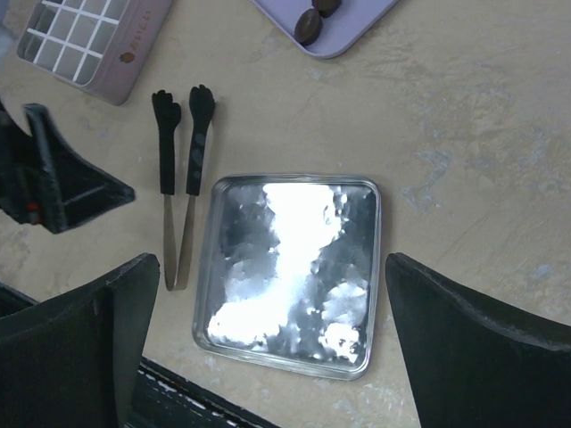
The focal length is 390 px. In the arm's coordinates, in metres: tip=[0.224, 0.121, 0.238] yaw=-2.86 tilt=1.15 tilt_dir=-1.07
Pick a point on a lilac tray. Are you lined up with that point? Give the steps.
Lilac tray: pixel (340, 33)
Going straight down, the gripper lands at: (381, 282)
Gap right in the image ≈ -0.026 m
Gap up in the image ≈ 0.259 m
Image right, in the arm's axes = (cos(yaw), sin(yaw)) = (cos(-2.86), sin(-2.86)) = (-0.961, -0.278)
Image up, in the arm's axes = (-sin(yaw), cos(yaw)) = (0.278, -0.961)
Move = gap right * image right + gap up * image up = -0.026 * (-0.961, -0.278) + 0.259 * (0.278, -0.961) = (0.097, -0.242) m
Goal = tip + move = (0.224, 0.121) + (0.097, -0.242) = (0.321, -0.121) m
Distance to move = sqrt(0.097^2 + (-0.242)^2) = 0.261 m
Lined up (within 0.02 m)? 0.261 >= 0.02, so no
